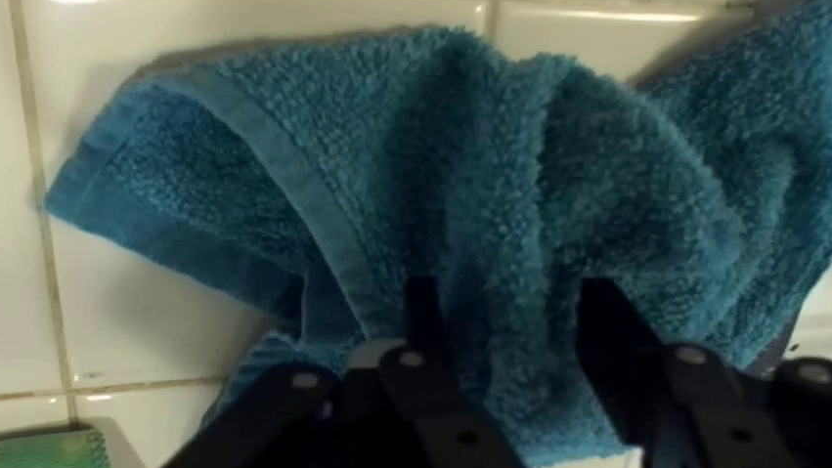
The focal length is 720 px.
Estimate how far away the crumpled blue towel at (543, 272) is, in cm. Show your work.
True size ~ 9.1 cm
Edge pixels: (513, 59), (571, 460)
Apparent size = sqrt((571 - 513)**2 + (460 - 59)**2) = 405 px
Distance from the camera = focal length * true size / apparent size = 720 * 9.1 / 405 = 16.2 cm
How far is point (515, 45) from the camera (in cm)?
19.3
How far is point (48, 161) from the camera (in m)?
0.172
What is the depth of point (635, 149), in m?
0.158
